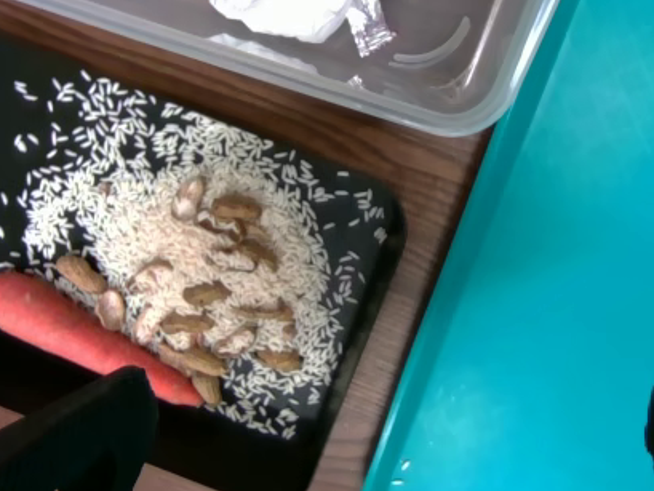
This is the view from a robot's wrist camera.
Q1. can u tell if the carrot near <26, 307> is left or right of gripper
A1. Left.

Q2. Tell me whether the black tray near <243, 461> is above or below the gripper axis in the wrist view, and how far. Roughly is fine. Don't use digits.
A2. Down by one hundred eighty-five millimetres.

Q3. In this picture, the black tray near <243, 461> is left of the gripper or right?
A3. Left.

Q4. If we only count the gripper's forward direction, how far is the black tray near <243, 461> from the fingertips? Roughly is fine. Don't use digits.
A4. One hundred thirty-one millimetres.

